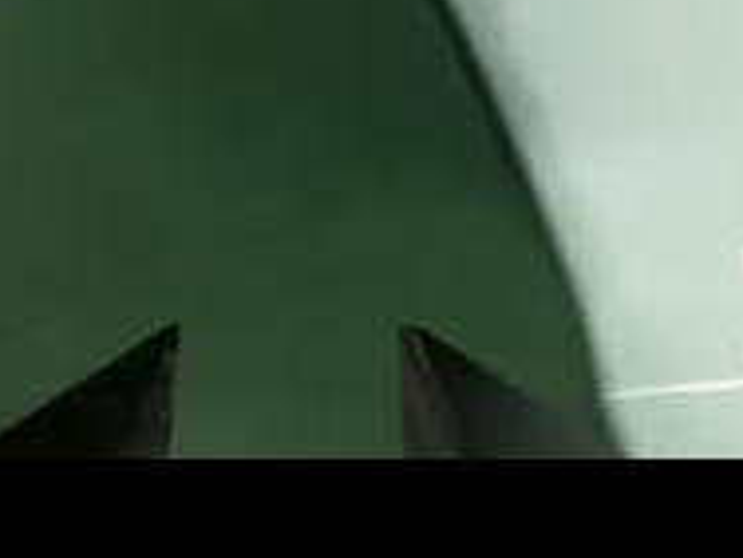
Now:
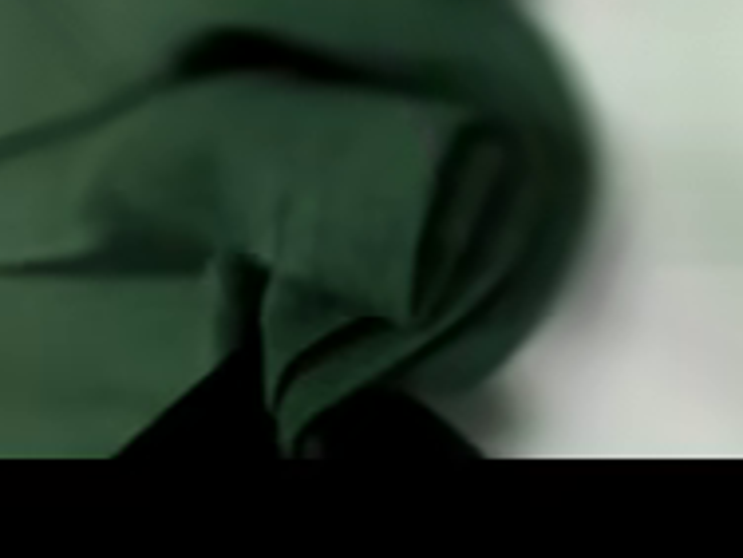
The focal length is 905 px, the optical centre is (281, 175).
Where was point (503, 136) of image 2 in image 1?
out of view
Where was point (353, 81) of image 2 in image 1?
out of view
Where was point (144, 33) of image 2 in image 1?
out of view
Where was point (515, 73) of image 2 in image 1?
out of view
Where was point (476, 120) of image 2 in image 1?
out of view
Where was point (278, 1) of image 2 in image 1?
out of view
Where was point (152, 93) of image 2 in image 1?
out of view
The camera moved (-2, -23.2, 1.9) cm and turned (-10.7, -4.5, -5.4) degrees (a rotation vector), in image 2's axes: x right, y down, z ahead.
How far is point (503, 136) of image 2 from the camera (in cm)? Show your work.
In image 1: out of view, so can't triangulate
Depth ≈ 14.8 cm
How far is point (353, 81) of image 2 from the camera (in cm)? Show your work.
In image 1: out of view, so can't triangulate
Depth ≈ 16.6 cm
